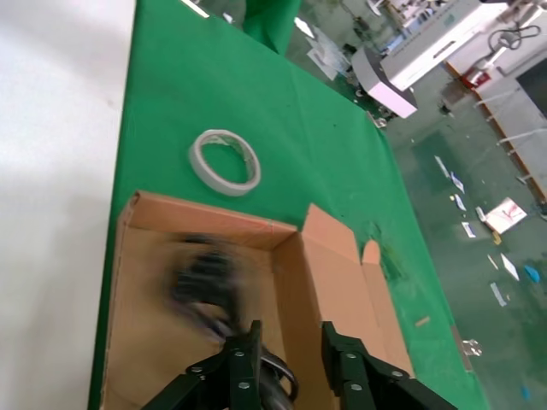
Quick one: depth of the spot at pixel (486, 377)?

around 201.3 cm

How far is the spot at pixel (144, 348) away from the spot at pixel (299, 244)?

around 18.1 cm

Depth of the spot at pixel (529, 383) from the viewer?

around 233.0 cm

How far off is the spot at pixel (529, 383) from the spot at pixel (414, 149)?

around 204.7 cm

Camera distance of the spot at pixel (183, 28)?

around 50.0 cm

